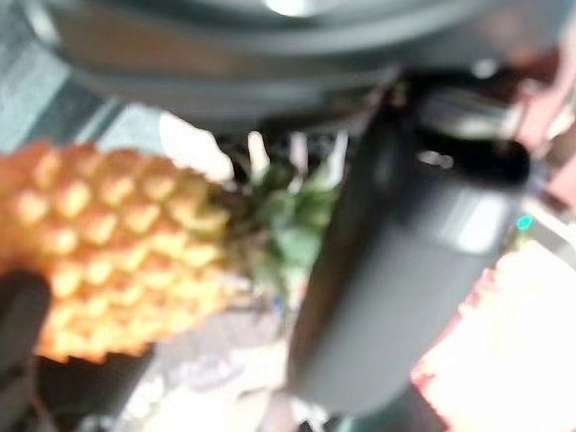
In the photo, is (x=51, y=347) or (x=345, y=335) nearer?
(x=345, y=335)

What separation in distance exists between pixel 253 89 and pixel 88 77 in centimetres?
3.4

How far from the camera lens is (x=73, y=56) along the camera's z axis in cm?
5.9

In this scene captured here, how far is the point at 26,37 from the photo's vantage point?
26.9 centimetres

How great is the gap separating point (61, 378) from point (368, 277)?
214mm

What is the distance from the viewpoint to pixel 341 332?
71 millimetres

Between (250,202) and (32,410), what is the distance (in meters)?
0.144

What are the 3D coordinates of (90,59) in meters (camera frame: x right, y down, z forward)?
(-0.038, -0.030, 0.060)

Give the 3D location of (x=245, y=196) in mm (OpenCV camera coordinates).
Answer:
(-23, -11, 162)

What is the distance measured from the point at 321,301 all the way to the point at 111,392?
0.628 ft

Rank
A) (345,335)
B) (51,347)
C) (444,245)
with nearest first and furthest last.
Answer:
(444,245)
(345,335)
(51,347)

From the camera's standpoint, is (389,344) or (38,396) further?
(38,396)

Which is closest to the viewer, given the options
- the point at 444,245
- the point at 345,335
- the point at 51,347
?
the point at 444,245

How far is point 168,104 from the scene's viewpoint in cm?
7.4

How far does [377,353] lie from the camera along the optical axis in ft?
0.231

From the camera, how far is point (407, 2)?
0.045 meters

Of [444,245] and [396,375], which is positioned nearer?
[444,245]

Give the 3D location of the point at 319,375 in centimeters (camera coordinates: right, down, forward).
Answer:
(0.9, 4.5, 8.1)

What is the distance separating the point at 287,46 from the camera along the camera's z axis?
0.055 meters

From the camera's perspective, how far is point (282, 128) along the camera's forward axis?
3.37 inches

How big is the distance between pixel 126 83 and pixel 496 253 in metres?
0.085

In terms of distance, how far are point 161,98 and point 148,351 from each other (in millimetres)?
183

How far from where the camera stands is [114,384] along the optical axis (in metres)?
0.191
